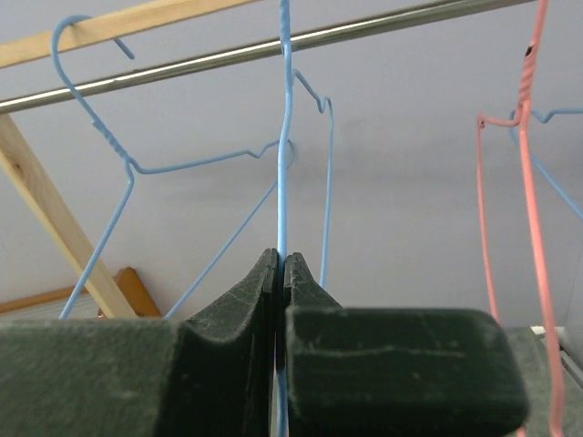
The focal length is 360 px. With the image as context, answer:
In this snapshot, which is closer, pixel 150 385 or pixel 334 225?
pixel 150 385

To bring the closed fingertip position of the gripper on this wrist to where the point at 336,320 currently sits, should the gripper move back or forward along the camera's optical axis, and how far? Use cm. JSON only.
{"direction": "back", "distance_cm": 11.6}

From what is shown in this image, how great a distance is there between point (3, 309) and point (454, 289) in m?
0.71

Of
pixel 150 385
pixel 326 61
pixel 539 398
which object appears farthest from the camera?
pixel 539 398

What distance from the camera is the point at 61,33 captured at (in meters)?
0.22

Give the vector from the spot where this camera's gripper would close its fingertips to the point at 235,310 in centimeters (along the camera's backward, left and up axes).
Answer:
(6.5, 1.2, -0.6)

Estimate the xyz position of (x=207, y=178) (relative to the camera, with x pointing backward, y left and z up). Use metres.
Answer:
(-0.470, 0.120, 0.049)

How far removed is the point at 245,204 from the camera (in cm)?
49.3

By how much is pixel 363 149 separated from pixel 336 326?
44.8 cm

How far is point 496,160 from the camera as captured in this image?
47.9 cm

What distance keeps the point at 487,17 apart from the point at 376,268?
1.172 ft

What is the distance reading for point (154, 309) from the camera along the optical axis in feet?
1.86

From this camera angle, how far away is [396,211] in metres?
0.51

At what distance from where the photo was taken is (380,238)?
0.54 meters

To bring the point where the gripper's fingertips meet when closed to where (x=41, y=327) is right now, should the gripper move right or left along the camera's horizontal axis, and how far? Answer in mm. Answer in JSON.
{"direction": "left", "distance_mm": 21}

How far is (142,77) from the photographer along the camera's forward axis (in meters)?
0.24

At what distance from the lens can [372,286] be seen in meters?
0.58

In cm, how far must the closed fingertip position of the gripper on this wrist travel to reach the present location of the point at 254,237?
37.7

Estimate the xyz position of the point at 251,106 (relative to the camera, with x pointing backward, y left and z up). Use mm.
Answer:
(-427, 55, 130)

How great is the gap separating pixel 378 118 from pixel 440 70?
0.289ft

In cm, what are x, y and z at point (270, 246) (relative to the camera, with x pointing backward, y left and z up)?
(-53.1, 4.2, -4.5)

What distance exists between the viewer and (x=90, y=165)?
457mm

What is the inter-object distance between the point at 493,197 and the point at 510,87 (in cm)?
15.2

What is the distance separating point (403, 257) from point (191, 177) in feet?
1.10

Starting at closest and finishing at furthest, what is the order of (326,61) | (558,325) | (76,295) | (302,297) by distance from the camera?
(302,297) < (76,295) < (326,61) < (558,325)

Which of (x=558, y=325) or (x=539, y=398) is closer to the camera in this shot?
(x=539, y=398)

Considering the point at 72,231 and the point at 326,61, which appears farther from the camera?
the point at 326,61
